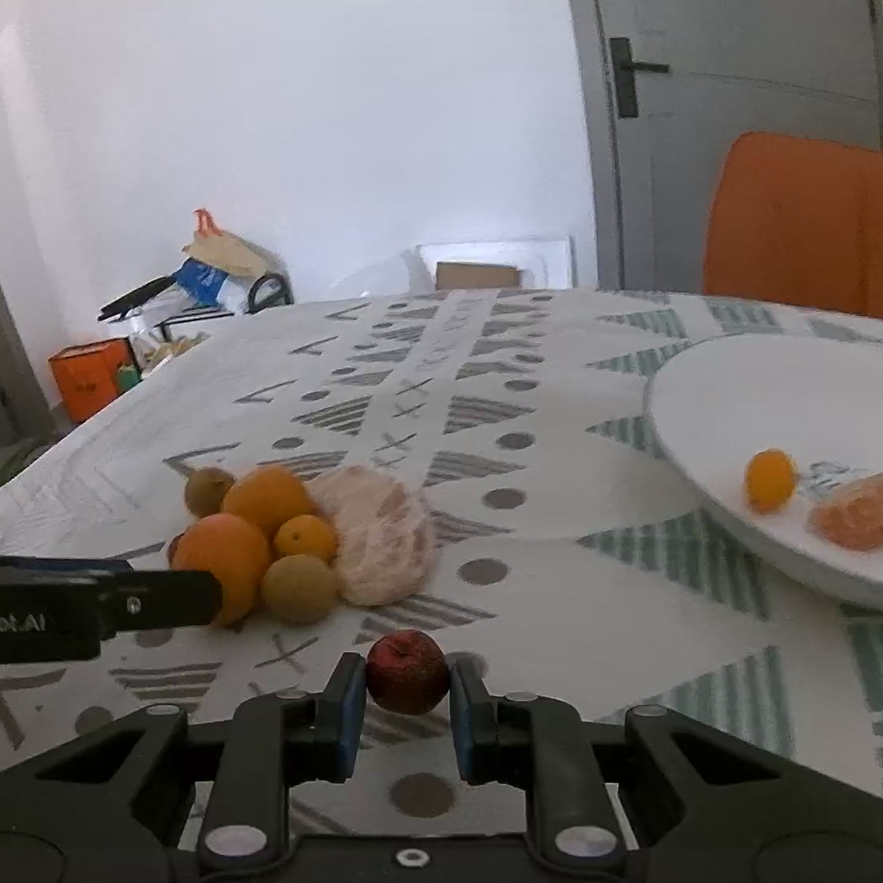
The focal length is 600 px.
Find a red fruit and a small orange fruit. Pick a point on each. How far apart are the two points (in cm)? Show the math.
Red fruit: pixel (405, 671), depth ≈ 13.2 cm
Small orange fruit: pixel (304, 534), depth ≈ 23.2 cm
Offset across the image ≈ 5.0 cm
Depth offset = 23.2 − 13.2 = 10.0 cm
Total distance = √(offset across the image² + depth offset²) = √(5.0² + 10.0²) = 11.2 cm
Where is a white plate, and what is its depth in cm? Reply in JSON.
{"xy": [832, 404], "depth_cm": 25.6}
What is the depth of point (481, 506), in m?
0.26
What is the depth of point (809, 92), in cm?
96.7
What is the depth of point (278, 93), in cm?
145.1
